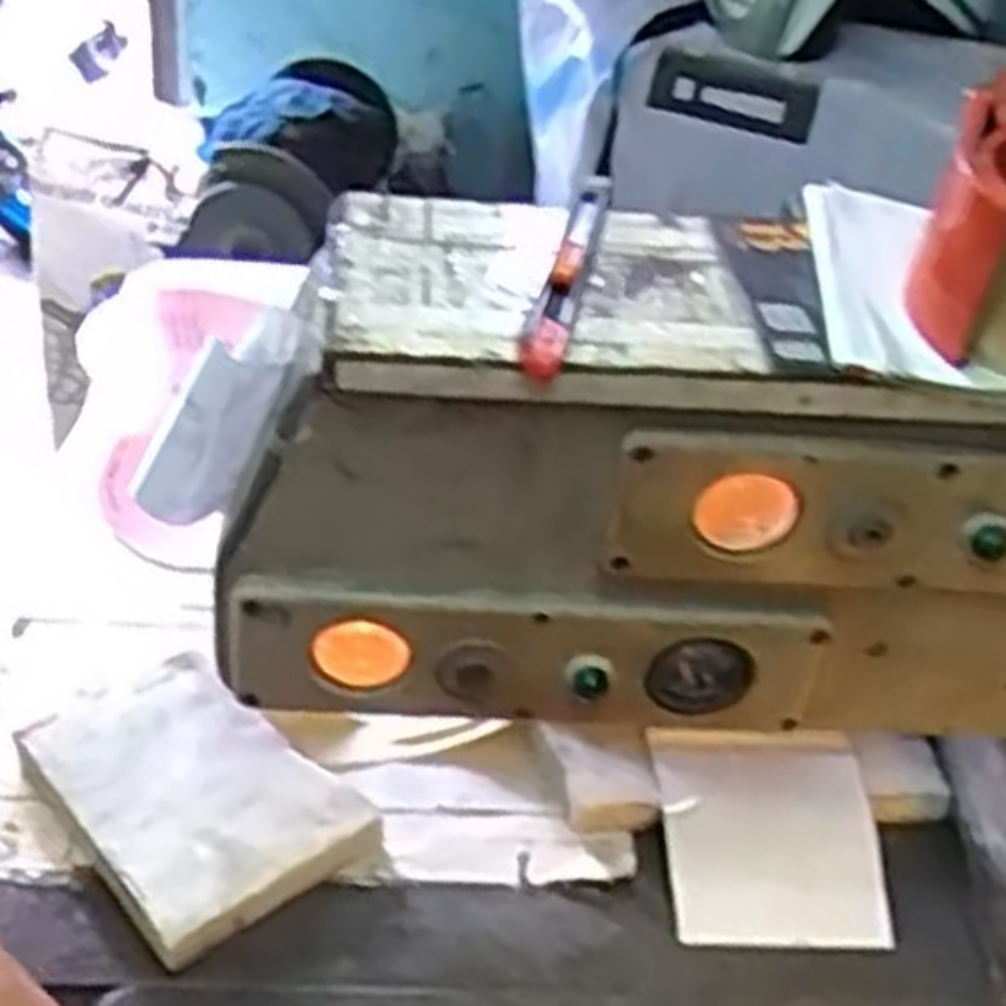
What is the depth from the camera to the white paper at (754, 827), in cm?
66.8
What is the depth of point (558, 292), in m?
0.50
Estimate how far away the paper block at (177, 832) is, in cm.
65.7
